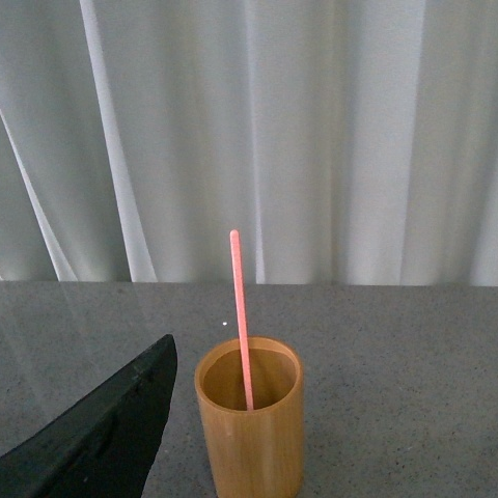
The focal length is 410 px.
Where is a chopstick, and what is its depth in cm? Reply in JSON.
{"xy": [240, 312], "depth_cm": 33.4}
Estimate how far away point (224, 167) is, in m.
0.590
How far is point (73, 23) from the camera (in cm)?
49.8
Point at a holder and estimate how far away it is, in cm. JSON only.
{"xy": [250, 441], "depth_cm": 29.2}
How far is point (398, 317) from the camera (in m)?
0.572
